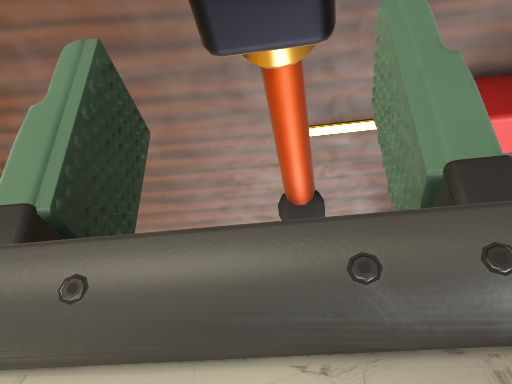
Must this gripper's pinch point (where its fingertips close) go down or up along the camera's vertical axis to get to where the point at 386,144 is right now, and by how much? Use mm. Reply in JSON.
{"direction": "down", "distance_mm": 21}

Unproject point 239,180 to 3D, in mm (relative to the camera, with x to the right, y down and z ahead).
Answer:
(-19, -13, 516)

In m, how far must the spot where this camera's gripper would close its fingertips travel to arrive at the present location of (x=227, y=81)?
0.274

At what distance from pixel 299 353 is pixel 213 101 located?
1.213ft

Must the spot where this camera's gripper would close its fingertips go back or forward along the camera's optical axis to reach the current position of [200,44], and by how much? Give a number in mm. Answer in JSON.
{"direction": "forward", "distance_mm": 234}

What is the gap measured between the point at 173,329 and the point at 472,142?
5.8cm

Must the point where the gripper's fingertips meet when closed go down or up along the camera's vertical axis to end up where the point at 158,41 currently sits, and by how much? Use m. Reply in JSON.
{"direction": "up", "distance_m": 0.085}

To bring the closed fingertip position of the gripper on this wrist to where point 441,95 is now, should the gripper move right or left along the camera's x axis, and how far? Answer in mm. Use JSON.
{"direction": "right", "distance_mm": 37}

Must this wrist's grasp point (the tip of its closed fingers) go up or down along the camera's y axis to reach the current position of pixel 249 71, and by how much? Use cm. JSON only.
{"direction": "up", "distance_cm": 6.9}

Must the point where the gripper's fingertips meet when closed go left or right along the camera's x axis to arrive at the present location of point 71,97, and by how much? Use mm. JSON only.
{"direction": "left", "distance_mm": 40}

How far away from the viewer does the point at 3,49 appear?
1.194 ft

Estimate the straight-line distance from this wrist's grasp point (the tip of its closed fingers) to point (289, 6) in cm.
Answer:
2.1

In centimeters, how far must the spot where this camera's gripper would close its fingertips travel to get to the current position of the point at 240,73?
26.7

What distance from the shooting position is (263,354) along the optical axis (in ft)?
0.199

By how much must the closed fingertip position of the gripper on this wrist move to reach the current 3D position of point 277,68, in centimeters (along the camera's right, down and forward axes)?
(1.1, -1.8, 5.9)

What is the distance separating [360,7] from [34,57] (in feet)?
0.854

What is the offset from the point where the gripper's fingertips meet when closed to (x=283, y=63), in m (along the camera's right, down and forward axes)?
(0.013, -0.017, 0.049)

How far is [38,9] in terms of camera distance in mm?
334

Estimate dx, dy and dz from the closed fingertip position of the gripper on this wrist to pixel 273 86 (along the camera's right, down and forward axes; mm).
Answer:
(10, -12, 68)

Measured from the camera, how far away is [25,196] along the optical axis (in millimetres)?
89
